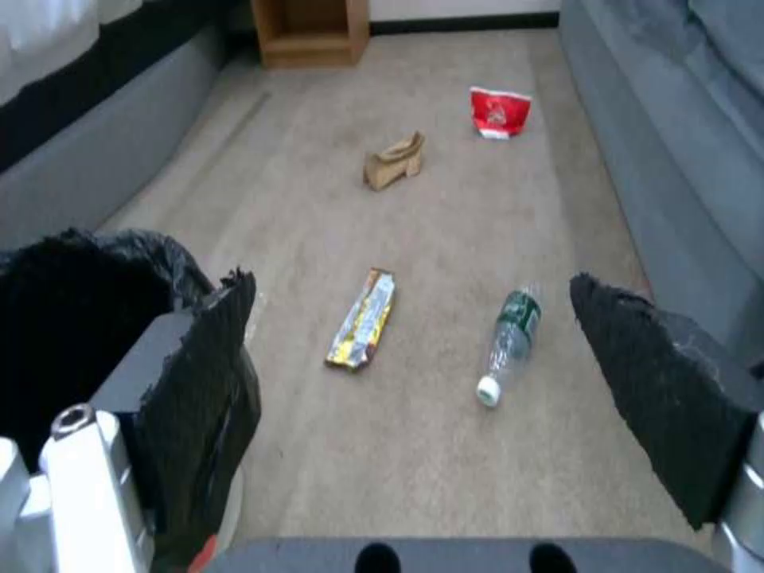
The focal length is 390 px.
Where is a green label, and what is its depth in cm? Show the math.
Location: (521, 311)
Edge pixels: (515, 325), (533, 298)
Apparent size = √((533 − 515)² + (325 − 298)²) = 32 px
Real size ≈ 4.7 cm
Distance from the camera = focal length × real size / apparent size = 390 × 4.7 / 32 = 57.3 cm
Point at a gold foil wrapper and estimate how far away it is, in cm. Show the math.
Location: (356, 339)
Edge pixels: (344, 366), (388, 272)
Apparent size = √((388 − 344)² + (366 − 272)²) = 104 px
Real size ≈ 18.1 cm
Distance from the camera = focal length × real size / apparent size = 390 × 18.1 / 104 = 67.9 cm
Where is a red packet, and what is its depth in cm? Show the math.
Location: (500, 112)
Edge pixels: (472, 111), (525, 119)
Apparent size = √((525 − 472)² + (119 − 111)²) = 54 px
Real size ≈ 14.5 cm
Distance from the camera = focal length × real size / apparent size = 390 × 14.5 / 54 = 104.7 cm
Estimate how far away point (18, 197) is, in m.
0.788
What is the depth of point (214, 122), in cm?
132.6
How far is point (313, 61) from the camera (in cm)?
157.6
